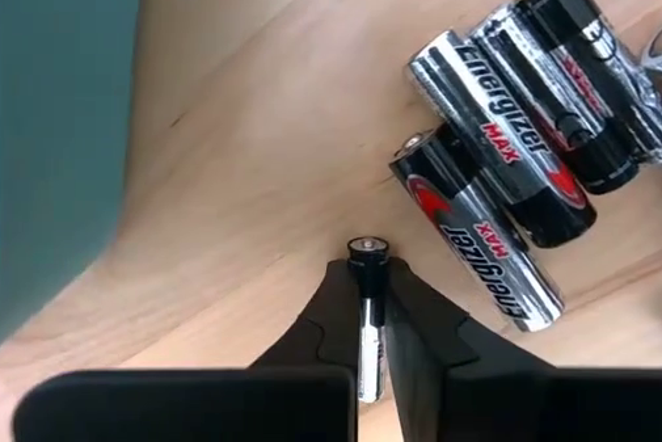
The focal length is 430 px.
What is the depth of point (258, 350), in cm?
11.6
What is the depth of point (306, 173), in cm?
9.7
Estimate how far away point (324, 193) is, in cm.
9.8
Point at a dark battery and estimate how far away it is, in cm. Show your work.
Pixel: (584, 134)
Edge pixels: (490, 14), (623, 184)
Apparent size = √((623 − 490)² + (184 − 14)²) = 216 px
Physical size ≈ 4.1 cm
Depth = focal length × physical size / apparent size = 430 × 4.1 / 216 = 8.2 cm
